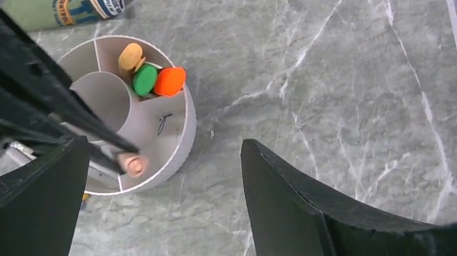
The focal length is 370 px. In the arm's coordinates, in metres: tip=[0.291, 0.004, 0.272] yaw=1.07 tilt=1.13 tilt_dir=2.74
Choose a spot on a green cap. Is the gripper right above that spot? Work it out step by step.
Green cap: pixel (144, 79)
Where the gripper would land: (224, 174)
Gap right in the picture: about -0.052 m
Gap up in the picture: about 0.073 m
Picture right, in the arm's axes = (cos(yaw), sin(yaw)) = (cos(1.07), sin(1.07)) = (0.480, 0.877)
Picture up, in the arm's axes = (-sin(yaw), cos(yaw)) = (-0.877, 0.480)
Move = gap right * picture right + gap up * picture up = -0.052 * (0.480, 0.877) + 0.073 * (-0.877, 0.480) = (-0.089, -0.011) m
New position = tip + move = (0.291, 0.004) + (-0.089, -0.011) = (0.202, -0.007) m
Distance to move = sqrt((-0.089)^2 + (-0.011)^2) = 0.090 m
Lined up (within 0.02 m)? 0.090 >= 0.02, so no
